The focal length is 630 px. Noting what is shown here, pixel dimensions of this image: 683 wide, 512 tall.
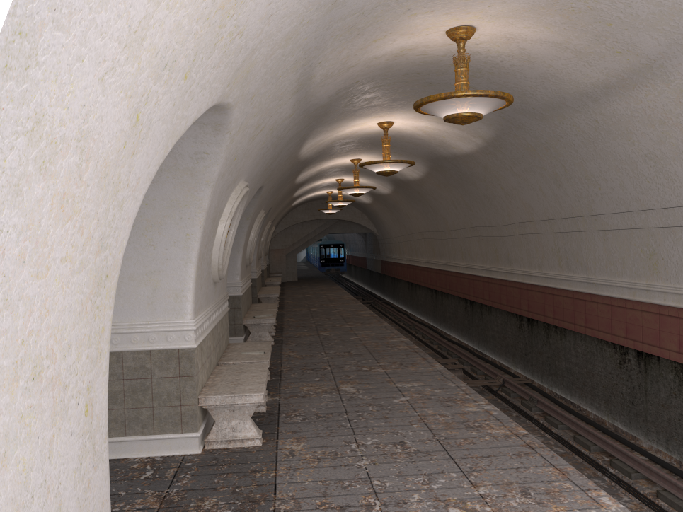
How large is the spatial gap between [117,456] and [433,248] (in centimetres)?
1530

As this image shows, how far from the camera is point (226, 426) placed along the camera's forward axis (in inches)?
233

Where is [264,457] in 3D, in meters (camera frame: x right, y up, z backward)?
(-0.69, -1.79, -5.58)

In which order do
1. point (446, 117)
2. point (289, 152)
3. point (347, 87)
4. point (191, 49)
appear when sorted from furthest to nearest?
1. point (289, 152)
2. point (347, 87)
3. point (446, 117)
4. point (191, 49)

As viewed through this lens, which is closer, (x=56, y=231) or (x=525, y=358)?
(x=56, y=231)

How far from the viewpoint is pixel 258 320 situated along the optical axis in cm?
1183

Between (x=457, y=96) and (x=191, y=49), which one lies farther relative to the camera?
(x=457, y=96)

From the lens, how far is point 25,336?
2.00 m

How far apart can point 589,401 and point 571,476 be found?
18.9ft

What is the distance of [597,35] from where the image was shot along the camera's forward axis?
235 inches

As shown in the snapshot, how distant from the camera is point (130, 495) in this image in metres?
4.81

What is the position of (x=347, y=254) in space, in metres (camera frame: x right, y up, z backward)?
(0.44, 0.08, -49.06)

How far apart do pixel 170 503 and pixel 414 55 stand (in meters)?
5.24

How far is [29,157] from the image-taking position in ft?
5.79

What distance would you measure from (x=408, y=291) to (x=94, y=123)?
2344cm

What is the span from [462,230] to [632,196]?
820 cm

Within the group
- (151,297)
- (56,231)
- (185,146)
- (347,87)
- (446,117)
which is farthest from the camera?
(347,87)

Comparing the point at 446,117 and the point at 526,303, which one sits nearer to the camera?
the point at 446,117

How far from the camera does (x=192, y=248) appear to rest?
5662 millimetres

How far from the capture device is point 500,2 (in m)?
5.68

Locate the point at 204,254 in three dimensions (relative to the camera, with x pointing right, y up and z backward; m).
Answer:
(-1.34, 0.01, -6.14)

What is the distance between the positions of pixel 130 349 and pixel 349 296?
16.4 meters

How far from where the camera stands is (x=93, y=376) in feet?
9.05
